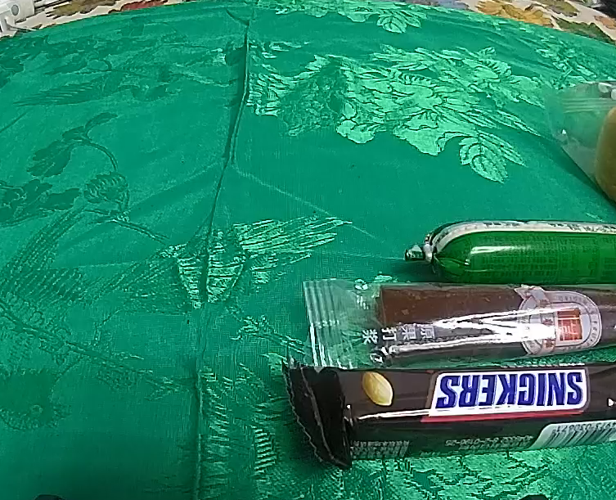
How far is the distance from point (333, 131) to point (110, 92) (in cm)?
13.4

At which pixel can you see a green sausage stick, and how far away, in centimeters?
(544,249), 14.3 centimeters

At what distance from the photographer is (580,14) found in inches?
32.80

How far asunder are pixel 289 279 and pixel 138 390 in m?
0.058

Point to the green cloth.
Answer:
(119,218)

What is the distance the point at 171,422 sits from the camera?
11.9 cm

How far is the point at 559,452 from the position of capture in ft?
0.374

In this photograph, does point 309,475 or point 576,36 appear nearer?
point 309,475

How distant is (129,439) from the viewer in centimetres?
11.5

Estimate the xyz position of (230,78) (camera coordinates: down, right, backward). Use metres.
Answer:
(-0.097, -0.042, -0.270)

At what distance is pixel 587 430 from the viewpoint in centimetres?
10.9

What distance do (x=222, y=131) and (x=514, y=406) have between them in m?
0.173

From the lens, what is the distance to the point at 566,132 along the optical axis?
0.715ft

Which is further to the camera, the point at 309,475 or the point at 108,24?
the point at 108,24

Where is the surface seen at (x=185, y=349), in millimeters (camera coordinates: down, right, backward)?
(27, -34, -136)

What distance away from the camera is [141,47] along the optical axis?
320 millimetres

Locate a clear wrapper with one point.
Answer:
[487,321]

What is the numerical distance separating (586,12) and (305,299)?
1080 millimetres

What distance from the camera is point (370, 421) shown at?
10.3 cm

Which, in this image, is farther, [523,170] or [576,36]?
[576,36]
